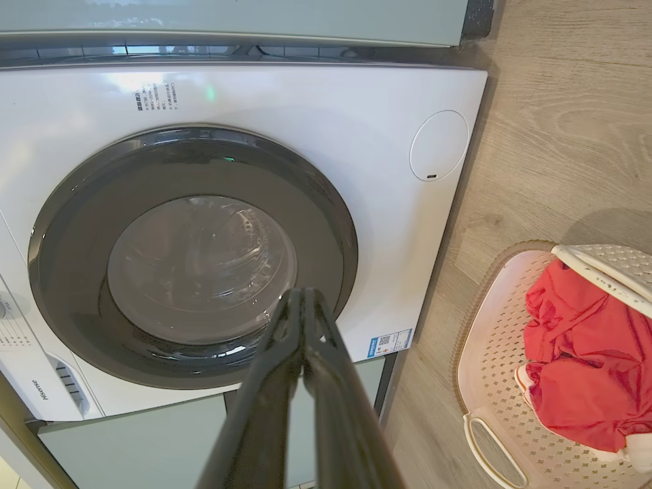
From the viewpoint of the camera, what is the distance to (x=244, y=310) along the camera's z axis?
2.076 feet

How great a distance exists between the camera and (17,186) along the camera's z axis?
393 mm

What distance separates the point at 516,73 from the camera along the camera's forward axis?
1.779ft

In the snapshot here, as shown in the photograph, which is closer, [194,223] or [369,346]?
[194,223]

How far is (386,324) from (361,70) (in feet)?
1.72

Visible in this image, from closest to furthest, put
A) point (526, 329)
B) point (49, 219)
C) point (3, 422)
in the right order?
1. point (49, 219)
2. point (526, 329)
3. point (3, 422)

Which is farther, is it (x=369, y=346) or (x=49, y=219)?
(x=369, y=346)

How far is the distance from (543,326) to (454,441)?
0.48 meters

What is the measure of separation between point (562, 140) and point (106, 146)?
614 mm

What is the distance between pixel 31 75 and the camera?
1.153ft

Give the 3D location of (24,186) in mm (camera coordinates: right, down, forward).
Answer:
(-391, -75, 395)

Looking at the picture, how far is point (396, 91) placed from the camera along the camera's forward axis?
507mm

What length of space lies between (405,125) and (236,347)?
49.7 centimetres

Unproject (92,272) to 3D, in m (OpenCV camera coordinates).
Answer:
(-0.354, 0.043, 0.478)

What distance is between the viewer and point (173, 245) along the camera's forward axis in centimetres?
52.8

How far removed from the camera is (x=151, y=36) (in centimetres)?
38.5

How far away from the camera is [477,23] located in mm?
516

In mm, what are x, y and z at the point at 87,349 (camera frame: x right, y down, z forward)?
(-388, 172, 512)

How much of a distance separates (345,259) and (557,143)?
0.35 m

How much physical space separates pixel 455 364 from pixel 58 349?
25.18 inches

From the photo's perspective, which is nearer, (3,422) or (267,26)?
(267,26)

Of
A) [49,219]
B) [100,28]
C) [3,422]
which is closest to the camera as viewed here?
[100,28]

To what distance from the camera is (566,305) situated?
0.40 metres
